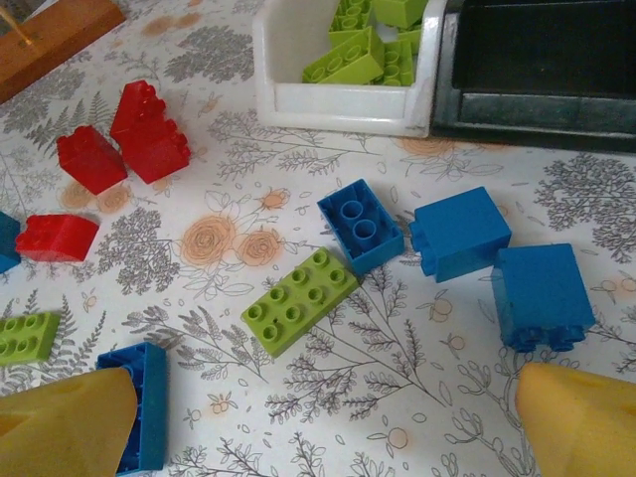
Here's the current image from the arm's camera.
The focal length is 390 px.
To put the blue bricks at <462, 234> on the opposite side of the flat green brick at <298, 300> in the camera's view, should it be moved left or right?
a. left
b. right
a
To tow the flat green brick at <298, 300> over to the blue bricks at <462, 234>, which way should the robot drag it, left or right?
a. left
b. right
b
